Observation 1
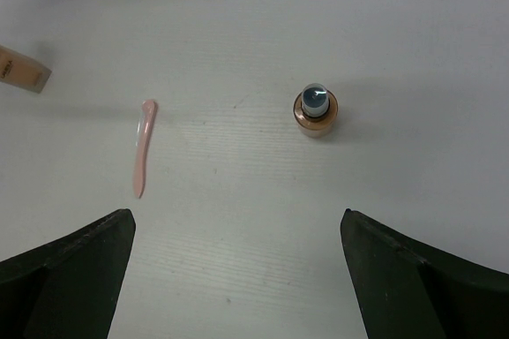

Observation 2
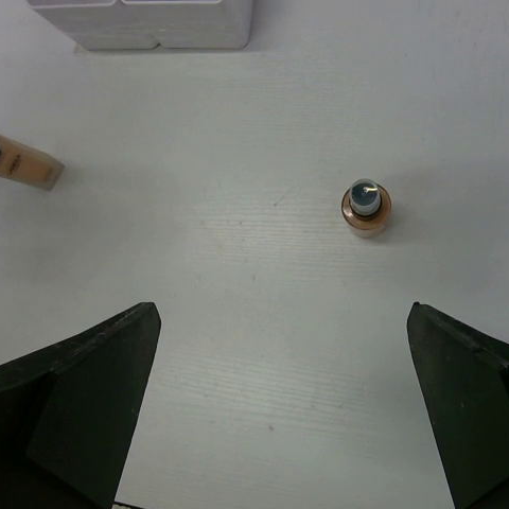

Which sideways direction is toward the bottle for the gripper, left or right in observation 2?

left

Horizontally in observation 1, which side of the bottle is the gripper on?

right

